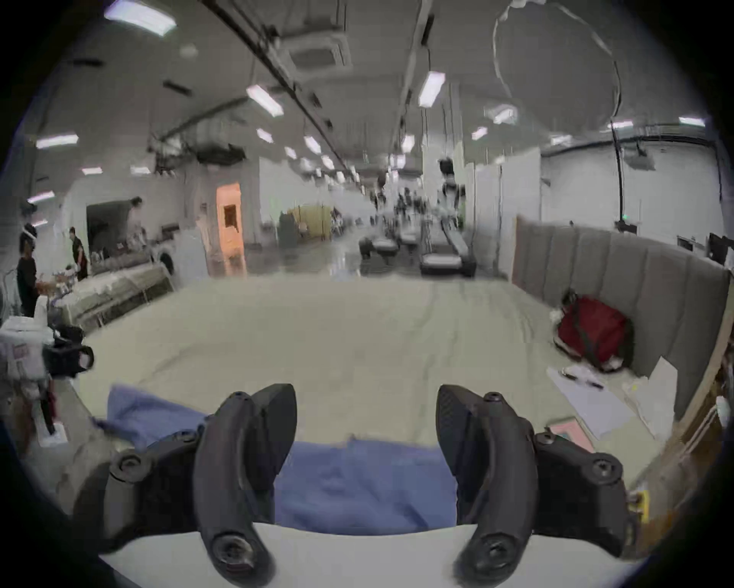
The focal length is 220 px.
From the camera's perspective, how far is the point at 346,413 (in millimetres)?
335

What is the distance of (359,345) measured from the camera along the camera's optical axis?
546 millimetres

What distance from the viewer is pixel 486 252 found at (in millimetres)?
3381

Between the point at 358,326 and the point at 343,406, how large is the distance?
30.8cm

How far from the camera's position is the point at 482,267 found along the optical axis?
344.1 centimetres

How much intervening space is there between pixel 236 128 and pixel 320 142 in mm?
3506

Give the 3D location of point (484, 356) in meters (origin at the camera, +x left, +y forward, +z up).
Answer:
(-0.292, 0.475, -0.153)

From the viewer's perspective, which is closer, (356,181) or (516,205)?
(516,205)

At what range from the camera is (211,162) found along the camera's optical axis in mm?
5003

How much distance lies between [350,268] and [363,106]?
21.466 ft

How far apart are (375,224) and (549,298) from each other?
3506 millimetres

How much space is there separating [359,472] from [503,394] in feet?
1.014

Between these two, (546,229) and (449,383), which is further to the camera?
(546,229)

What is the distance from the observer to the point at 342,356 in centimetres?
49.6

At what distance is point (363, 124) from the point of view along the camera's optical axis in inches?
266.16

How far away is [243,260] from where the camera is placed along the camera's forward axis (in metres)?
4.867

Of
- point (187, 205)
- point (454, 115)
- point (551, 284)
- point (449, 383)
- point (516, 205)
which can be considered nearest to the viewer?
point (449, 383)

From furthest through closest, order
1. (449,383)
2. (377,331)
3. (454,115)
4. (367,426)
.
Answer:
(454,115) > (377,331) > (449,383) > (367,426)

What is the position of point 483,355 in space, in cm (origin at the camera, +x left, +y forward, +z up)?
(-28.8, 47.5, -15.2)

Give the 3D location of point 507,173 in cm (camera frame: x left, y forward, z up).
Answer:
(-206.4, 244.2, 177.9)

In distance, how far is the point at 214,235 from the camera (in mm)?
6414

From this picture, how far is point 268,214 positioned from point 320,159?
2881mm

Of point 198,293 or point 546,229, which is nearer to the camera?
point 546,229
